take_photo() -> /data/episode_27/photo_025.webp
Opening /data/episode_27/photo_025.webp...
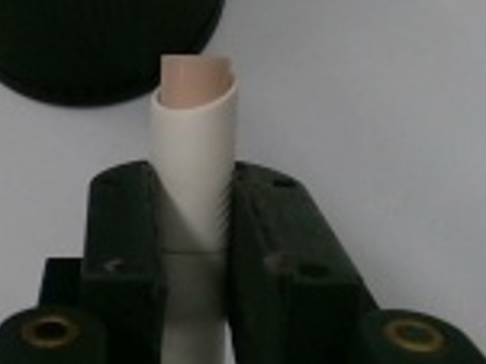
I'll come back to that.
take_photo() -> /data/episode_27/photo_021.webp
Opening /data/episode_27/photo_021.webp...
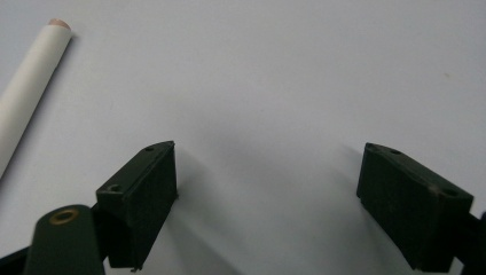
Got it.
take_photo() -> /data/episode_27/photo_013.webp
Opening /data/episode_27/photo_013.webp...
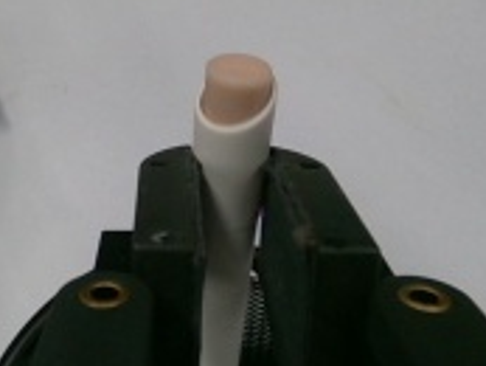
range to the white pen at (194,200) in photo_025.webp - 8.9 centimetres
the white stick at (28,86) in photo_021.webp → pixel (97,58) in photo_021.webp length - 3.7 centimetres
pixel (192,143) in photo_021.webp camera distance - 11.4 centimetres
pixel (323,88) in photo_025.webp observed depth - 20.7 centimetres
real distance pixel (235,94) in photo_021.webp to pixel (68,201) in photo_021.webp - 8.7 centimetres
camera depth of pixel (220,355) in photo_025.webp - 9.5 centimetres
